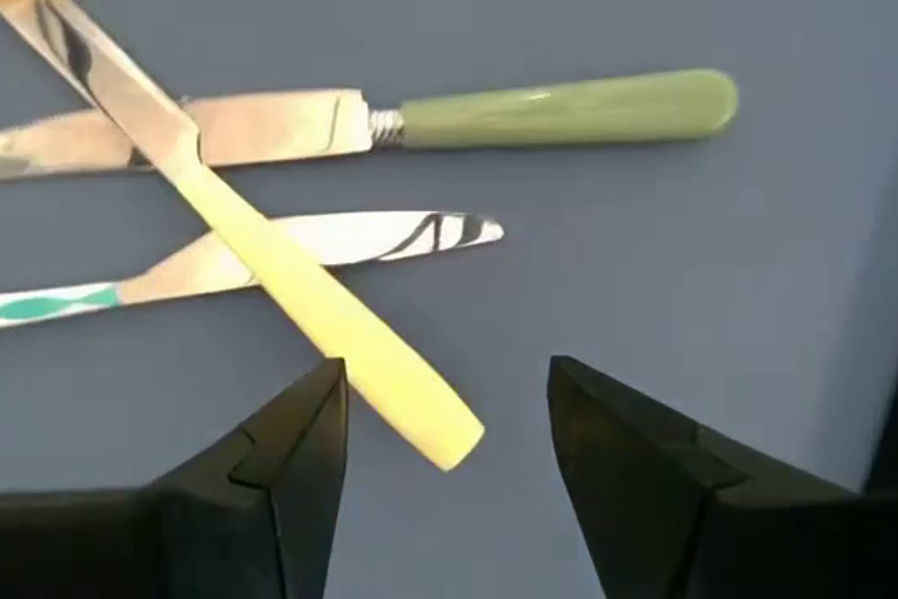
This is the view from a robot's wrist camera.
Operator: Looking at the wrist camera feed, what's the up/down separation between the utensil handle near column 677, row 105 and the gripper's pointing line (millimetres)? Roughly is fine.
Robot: 53 up
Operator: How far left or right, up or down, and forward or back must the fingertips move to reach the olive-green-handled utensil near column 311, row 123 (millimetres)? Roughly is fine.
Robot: 33 left, 47 up, 71 forward
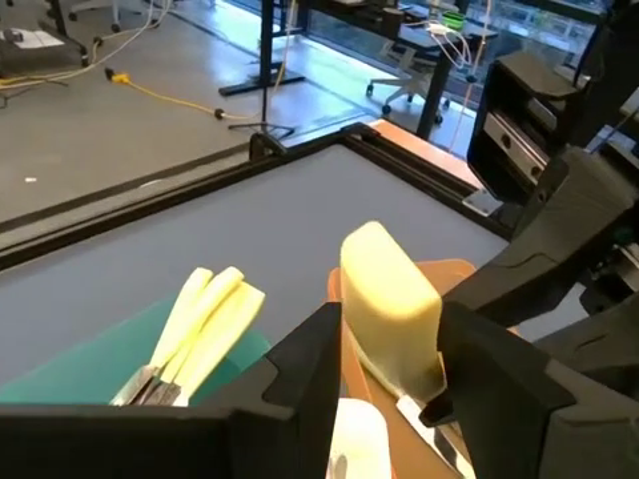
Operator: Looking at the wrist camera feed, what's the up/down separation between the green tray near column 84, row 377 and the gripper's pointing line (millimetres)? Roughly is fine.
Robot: 183 down
